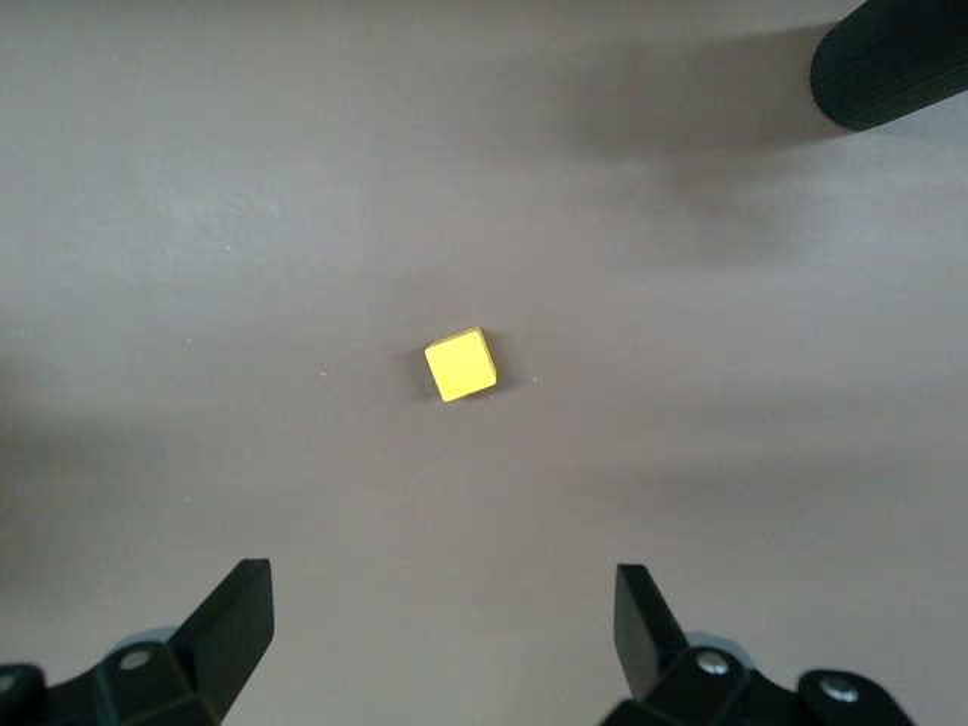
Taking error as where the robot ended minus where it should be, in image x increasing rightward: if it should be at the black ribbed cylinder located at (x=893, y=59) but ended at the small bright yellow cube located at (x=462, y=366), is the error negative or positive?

Negative

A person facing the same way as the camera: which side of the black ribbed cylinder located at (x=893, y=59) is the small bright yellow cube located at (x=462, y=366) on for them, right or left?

Left

